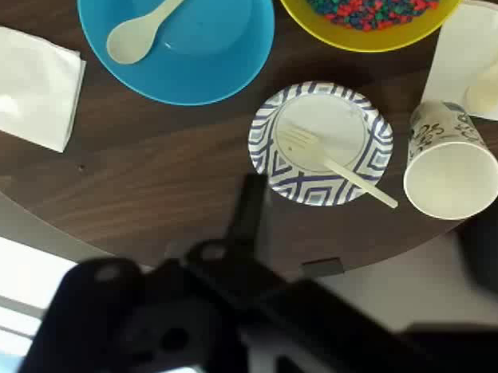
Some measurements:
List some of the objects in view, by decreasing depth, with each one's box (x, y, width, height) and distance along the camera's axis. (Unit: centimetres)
white fork: [277, 124, 121, 85], 64.5 cm
patterned paper plate: [248, 82, 145, 124], 63.7 cm

